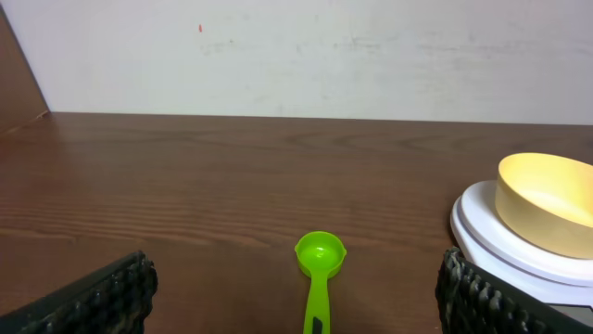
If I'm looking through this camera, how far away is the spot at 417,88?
0.578 m.
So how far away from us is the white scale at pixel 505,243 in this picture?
Approximately 0.280 m.
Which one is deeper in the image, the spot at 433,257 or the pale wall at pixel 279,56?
The more distant is the pale wall at pixel 279,56.
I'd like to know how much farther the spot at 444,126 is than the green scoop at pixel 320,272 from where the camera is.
Approximately 0.307 m.
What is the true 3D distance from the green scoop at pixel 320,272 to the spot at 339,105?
Roughly 0.397 m.
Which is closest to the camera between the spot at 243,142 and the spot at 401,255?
Closer: the spot at 401,255
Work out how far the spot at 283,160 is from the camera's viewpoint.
Approximately 0.468 m.
